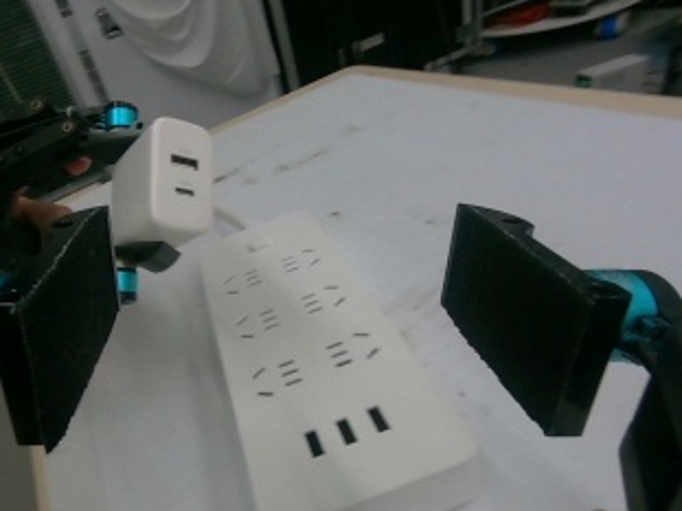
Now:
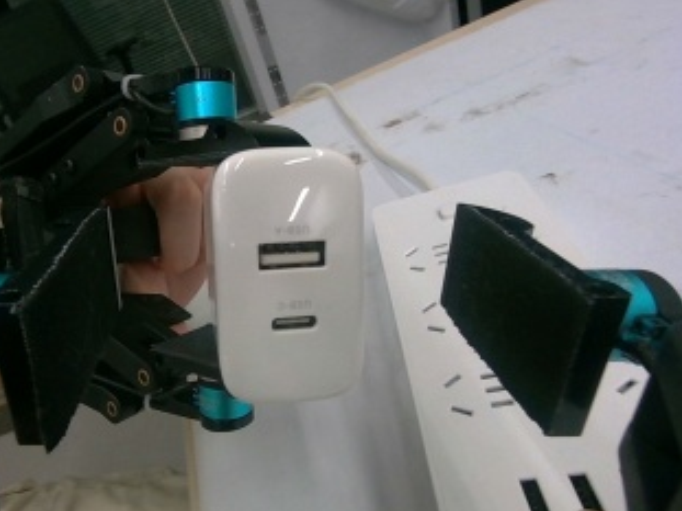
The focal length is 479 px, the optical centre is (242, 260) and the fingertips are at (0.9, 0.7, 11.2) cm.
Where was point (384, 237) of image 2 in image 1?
[208, 271]
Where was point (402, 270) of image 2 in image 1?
[221, 295]
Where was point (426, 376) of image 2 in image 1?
[239, 372]
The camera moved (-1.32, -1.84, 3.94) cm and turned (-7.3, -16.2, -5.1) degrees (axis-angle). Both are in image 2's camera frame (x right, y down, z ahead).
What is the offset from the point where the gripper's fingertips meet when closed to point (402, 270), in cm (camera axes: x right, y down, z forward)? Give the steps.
Match in image 1: (221, 295)
Lens distortion: small
With the camera's turn undone = (221, 295) rotated by (7.3, 16.2, 5.1) degrees = (358, 238)
Parallax in x = 358 - 402 = -44 px
Pixels from centre = 358 - 242 = 116 px
Depth = (focal length × move right - pixels from centre × move ahead) / parallax = (479 × (-1.32) - 116 × 3.94) / (-44) = (-632.28 - 457.04) / (-44) = -1089.32 / (-44) = 24.8 cm
Right of the camera = (x - centre x) × depth / focal length = (402 - 242) × 24.8 / 479 = 8.3 cm
Down from the camera = (y - centre y) × depth / focal length = (270 - 260) × 24.8 / 479 = 0.5 cm
Offset = (right, down, depth) - fingertips = (8.3, 0.5, 24.8) - (0.9, 0.7, 11.2) = (7.4, -0.2, 13.6) cm
Between the fingers? no
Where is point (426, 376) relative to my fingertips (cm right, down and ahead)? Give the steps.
Match in image 1: (239, 372)
Lens distortion: small
With the camera's turn undone = (239, 372) rotated by (7.3, 16.2, 5.1) degrees = (369, 317)
Parallax in y = 317 - 376 = -59 px
Pixels from centre = 317 - 260 = 57 px
Depth = (focal length × move down - pixels from centre × move ahead) / parallax = (479 × (-1.84) - 57 × 3.94) / (-59) = (-881.36 - 224.58) / (-59) = -1105.94 / (-59) = 18.7 cm
Right of the camera = (x - centre x) × depth / focal length = (426 - 242) × 18.7 / 479 = 7.2 cm
Down from the camera = (y - centre y) × depth / focal length = (376 - 260) × 18.7 / 479 = 4.5 cm
Offset = (right, down, depth) - fingertips = (7.2, 4.5, 18.7) - (0.9, 0.7, 11.2) = (6.3, 3.8, 7.5) cm
Between the fingers? no
